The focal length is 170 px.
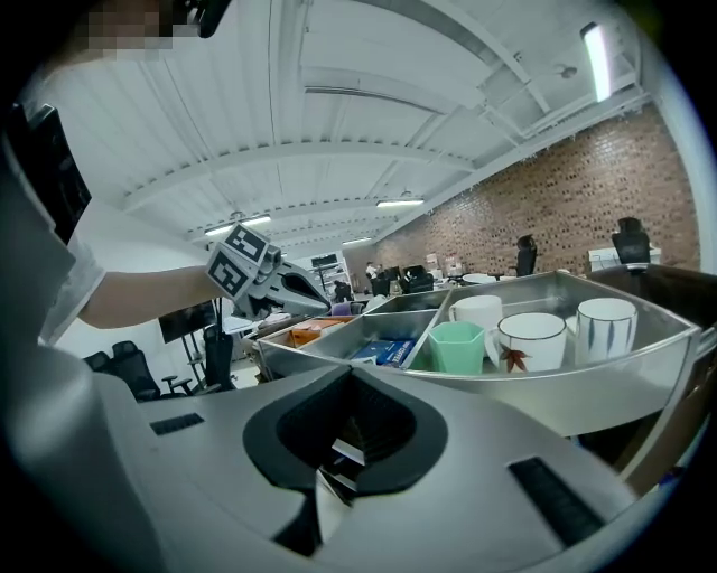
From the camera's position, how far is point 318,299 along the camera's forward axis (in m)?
0.28

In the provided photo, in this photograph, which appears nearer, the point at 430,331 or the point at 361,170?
the point at 430,331

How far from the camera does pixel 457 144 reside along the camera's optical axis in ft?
6.58

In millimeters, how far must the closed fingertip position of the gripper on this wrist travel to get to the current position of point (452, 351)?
131

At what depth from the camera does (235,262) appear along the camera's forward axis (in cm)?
18.1

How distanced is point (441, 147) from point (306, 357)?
3.27 m

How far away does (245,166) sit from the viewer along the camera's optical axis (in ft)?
4.76

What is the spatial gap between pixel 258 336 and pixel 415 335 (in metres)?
0.62

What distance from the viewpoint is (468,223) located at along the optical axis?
9.893 feet

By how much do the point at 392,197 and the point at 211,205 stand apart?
366.4 cm

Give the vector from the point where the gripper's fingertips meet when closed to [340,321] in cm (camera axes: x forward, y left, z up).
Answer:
(37.0, 4.3, -5.3)

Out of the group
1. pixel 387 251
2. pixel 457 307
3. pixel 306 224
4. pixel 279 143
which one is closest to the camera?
pixel 457 307

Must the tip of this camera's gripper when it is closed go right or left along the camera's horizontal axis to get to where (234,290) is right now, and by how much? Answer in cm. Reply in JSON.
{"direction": "left", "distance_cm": 15.9}

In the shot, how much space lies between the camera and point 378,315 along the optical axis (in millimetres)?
436

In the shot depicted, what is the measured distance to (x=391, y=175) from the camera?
2711 millimetres

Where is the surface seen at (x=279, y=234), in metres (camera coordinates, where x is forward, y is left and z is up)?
(3.644, 1.807, 1.172)

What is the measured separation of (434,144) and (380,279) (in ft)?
8.37

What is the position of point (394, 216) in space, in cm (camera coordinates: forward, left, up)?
(423.7, -99.6, 180.9)

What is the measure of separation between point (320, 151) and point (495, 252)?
3.34 m

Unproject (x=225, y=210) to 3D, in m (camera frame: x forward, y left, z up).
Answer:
(2.410, 2.329, 1.310)

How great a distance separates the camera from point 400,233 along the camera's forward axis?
4692 mm

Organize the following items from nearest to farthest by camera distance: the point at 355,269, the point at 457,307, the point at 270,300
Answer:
the point at 270,300
the point at 457,307
the point at 355,269

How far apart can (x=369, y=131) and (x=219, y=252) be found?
2380 millimetres

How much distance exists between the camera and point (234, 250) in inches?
7.15

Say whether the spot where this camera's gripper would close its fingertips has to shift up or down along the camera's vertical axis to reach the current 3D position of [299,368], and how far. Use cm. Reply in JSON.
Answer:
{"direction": "down", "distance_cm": 10.9}

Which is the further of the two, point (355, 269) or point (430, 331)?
point (355, 269)

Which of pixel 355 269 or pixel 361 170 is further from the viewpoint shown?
pixel 355 269
